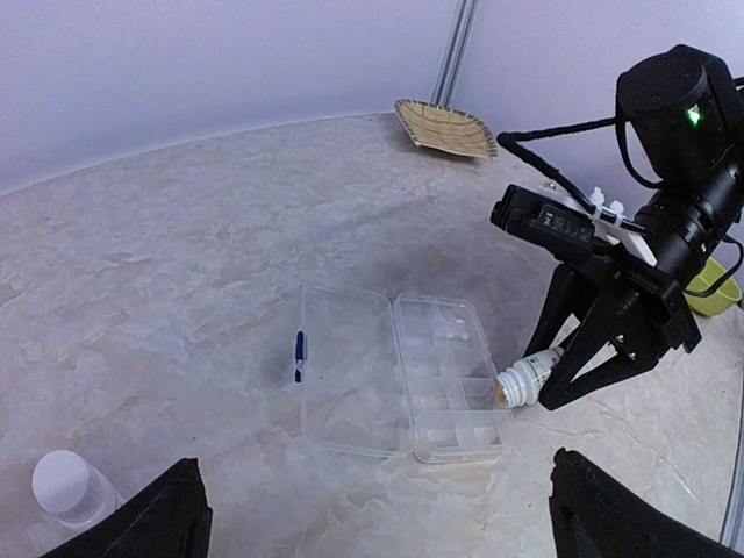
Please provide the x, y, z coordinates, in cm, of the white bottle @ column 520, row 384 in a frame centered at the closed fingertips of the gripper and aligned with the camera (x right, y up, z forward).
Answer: (8.7, -1.2, 13.7)
